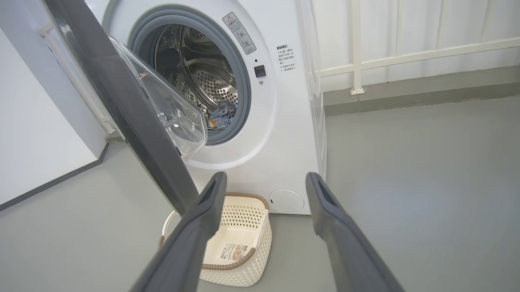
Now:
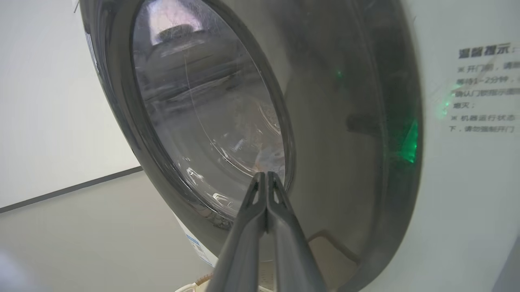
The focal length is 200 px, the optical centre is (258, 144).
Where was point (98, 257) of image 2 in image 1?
[79, 237]
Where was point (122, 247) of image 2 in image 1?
[101, 223]
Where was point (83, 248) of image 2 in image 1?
[59, 237]
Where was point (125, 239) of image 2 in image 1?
[100, 217]
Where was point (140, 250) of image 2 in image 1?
[121, 218]
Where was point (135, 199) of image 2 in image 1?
[92, 191]
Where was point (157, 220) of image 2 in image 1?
[127, 196]
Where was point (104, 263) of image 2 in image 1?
[89, 238]
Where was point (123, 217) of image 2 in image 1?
[89, 206]
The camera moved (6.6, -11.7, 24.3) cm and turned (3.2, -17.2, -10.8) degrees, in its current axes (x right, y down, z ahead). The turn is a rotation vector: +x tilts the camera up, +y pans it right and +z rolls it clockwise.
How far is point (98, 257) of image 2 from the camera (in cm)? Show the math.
In image 1: (79, 237)
Lens distortion: too large to triangulate
Depth by eye ≈ 73.4 cm
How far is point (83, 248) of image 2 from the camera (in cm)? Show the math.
In image 1: (59, 237)
Lens distortion: too large to triangulate
Depth by eye ≈ 78.4 cm
